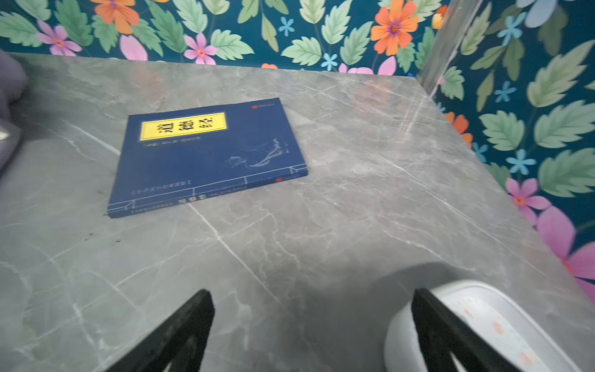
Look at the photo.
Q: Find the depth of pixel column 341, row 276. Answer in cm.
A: 17.3cm
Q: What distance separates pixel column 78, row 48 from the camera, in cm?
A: 38.7cm
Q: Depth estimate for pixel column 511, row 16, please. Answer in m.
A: 0.302m
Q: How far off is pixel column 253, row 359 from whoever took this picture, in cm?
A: 13.5cm
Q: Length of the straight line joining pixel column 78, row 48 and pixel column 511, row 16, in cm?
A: 72.9cm
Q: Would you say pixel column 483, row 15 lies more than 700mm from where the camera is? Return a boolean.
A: false
